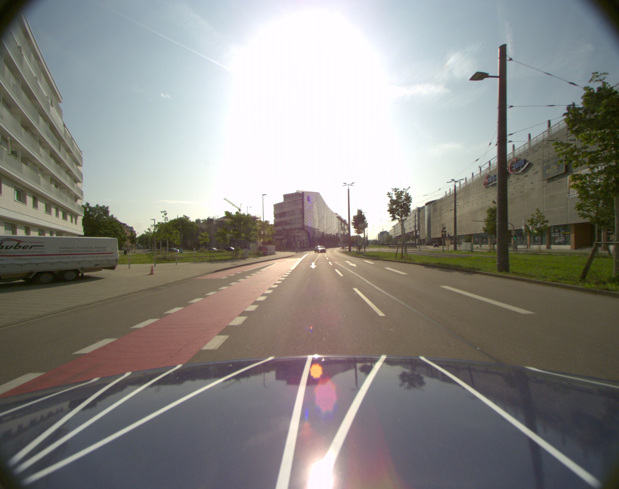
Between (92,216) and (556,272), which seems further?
(92,216)

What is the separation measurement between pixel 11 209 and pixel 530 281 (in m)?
32.1

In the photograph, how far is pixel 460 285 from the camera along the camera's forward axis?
8.01 meters

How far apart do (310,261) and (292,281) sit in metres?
11.1

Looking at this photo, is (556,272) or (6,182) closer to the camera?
(556,272)

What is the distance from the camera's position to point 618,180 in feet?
19.9

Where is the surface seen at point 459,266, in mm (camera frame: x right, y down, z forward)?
(8409, 1117, 12264)

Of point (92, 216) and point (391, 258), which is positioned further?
point (92, 216)

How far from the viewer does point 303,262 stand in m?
20.9

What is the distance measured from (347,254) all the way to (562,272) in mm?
21765

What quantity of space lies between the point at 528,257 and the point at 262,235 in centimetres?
3114

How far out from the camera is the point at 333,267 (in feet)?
51.0

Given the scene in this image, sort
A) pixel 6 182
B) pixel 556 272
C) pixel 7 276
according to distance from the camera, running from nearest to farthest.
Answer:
1. pixel 7 276
2. pixel 556 272
3. pixel 6 182

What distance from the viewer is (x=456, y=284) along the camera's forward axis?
8.07 meters

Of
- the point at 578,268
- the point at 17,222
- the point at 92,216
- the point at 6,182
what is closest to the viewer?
the point at 578,268

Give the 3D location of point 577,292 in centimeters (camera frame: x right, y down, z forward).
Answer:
(727, 125, 593)

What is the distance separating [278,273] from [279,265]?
17.2 ft

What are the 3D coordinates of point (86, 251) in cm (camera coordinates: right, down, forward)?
(-1067, 20, 1036)

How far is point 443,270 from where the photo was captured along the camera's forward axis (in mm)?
11672

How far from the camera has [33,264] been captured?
8.89 m

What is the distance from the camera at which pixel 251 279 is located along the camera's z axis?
11327mm

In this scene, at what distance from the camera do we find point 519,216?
50467 millimetres

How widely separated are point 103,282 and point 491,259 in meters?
27.0
